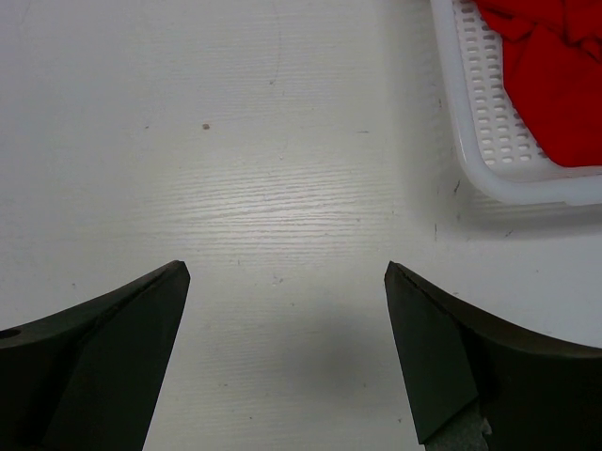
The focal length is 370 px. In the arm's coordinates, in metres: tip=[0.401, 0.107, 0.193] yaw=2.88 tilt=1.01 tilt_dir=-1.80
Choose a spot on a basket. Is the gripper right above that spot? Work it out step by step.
Basket: at (555, 76)
Going straight down, the gripper lands at: (303, 274)
Gap right in the image ≈ 0.218 m
Gap up in the image ≈ 0.173 m
Image right, in the arm's axes = (cos(yaw), sin(yaw)) = (cos(2.88), sin(2.88)) = (-0.966, 0.259)
Image up, in the arm's axes = (-sin(yaw), cos(yaw)) = (-0.259, -0.966)
Move = gap right × image right + gap up × image up = 0.218 × (-0.966, 0.259) + 0.173 × (-0.259, -0.966) = (-0.255, -0.111) m
Goal = tip + move = (0.401, 0.107) + (-0.255, -0.111) = (0.146, -0.004) m
Length of the move = √((-0.255)² + (-0.111)²) = 0.278 m
Lined up (within 0.02 m)? 0.278 ≥ 0.02, so no
